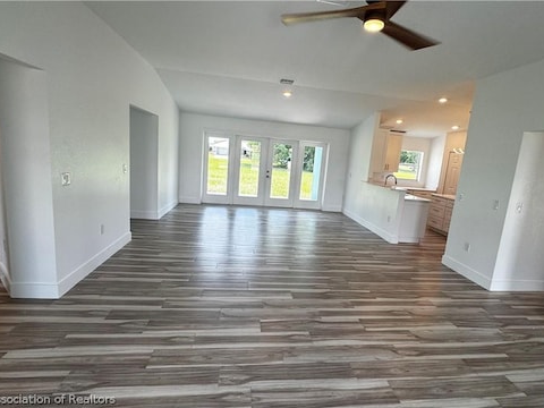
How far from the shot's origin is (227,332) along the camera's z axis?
2.37 meters

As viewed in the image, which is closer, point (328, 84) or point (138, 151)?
point (328, 84)

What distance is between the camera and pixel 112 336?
2258 mm

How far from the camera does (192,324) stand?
2455 millimetres

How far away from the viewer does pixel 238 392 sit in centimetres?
177

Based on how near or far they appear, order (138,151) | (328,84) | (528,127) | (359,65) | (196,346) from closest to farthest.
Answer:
(196,346) → (528,127) → (359,65) → (328,84) → (138,151)

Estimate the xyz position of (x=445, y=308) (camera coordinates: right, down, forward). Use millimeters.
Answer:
(1840, 1104, 2920)

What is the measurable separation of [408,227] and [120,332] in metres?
4.91

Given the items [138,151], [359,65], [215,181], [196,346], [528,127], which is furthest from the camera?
[215,181]

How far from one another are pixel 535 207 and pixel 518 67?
1.65 m

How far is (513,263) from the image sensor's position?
3364mm

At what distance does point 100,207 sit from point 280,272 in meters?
2.30

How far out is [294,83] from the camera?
4732mm

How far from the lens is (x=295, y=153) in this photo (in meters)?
8.13

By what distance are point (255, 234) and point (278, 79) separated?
2.69m

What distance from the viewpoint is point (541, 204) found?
321cm

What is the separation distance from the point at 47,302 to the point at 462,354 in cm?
359

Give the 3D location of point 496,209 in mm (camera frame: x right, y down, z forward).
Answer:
(2768, 62, 3365)

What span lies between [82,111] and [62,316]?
1.93 m

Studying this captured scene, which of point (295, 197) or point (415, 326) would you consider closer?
point (415, 326)

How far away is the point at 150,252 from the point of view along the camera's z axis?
162 inches

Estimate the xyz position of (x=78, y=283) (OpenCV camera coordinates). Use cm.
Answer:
(-197, 82, 306)

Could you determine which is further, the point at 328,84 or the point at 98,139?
the point at 328,84
